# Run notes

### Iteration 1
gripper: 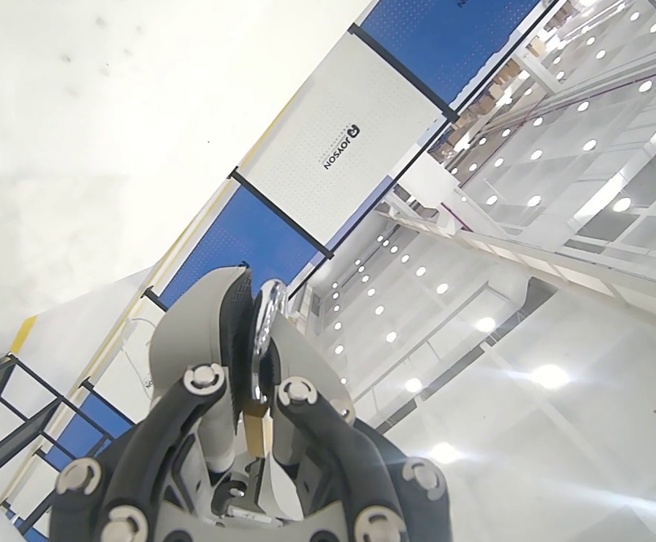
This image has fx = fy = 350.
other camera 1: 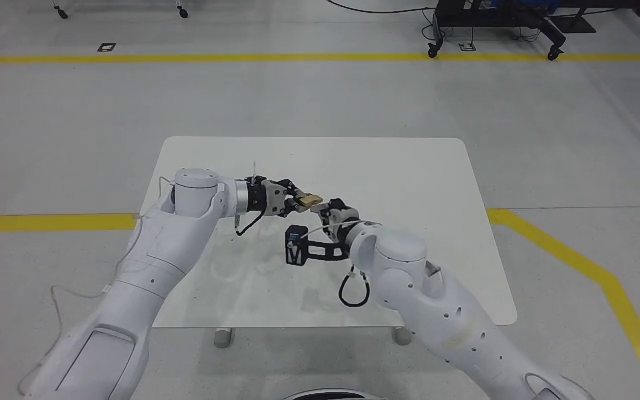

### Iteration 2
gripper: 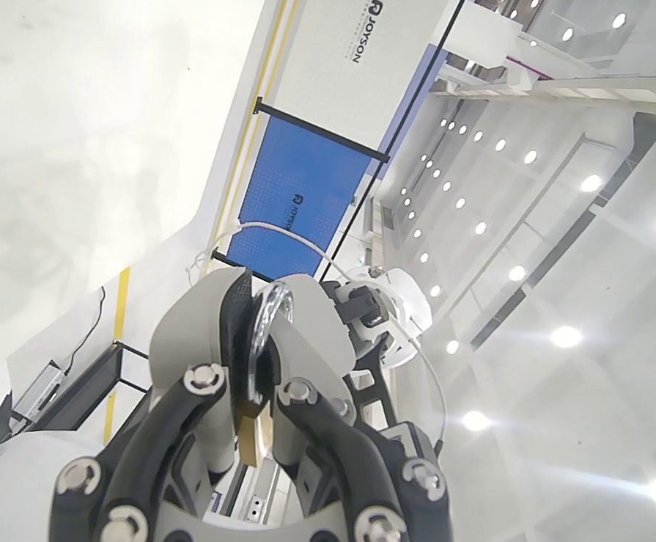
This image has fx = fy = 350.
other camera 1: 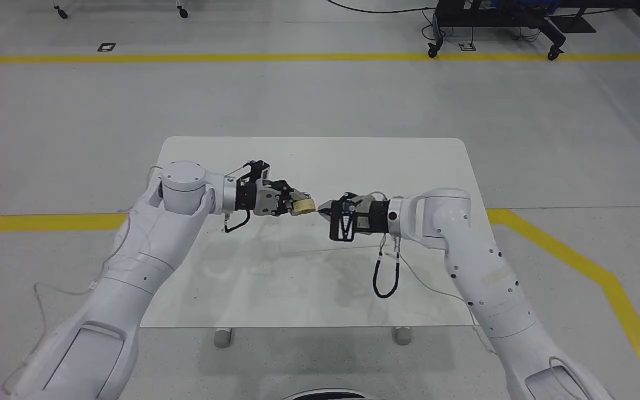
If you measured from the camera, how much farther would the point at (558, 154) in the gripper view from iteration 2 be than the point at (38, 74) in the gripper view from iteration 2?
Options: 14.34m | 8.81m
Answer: 8.81m
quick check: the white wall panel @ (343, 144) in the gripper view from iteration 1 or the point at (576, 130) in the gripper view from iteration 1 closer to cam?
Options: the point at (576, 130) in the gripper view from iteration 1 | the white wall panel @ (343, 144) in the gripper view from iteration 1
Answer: the white wall panel @ (343, 144) in the gripper view from iteration 1
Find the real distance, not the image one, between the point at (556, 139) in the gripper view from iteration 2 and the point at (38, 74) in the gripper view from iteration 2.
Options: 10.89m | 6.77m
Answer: 10.89m
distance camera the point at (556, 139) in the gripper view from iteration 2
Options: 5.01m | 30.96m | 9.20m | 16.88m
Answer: 9.20m
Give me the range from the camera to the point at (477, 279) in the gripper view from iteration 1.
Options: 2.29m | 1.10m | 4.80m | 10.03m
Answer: 10.03m
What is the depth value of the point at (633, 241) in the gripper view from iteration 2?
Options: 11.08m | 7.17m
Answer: 7.17m
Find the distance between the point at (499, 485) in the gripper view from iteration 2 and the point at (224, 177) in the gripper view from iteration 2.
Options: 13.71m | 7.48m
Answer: 7.48m
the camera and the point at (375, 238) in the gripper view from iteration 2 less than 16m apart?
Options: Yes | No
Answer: Yes
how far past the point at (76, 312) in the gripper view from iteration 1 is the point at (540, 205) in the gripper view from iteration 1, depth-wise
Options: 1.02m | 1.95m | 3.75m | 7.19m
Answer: 7.19m
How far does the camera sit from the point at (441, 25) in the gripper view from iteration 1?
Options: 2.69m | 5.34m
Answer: 2.69m
